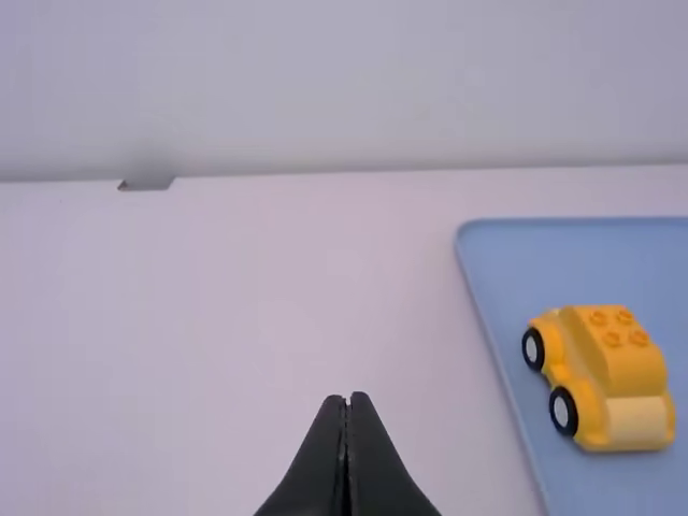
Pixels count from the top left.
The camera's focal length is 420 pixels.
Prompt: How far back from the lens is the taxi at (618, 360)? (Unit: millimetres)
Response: 233 millimetres

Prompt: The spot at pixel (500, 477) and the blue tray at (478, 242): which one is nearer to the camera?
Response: the spot at pixel (500, 477)

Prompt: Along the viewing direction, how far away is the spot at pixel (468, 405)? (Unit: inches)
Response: 10.9 inches

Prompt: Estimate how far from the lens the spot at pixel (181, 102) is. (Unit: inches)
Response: 20.1 inches

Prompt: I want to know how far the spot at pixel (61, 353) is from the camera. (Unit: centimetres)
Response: 31.7 centimetres

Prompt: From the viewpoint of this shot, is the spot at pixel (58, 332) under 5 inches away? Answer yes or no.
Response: no

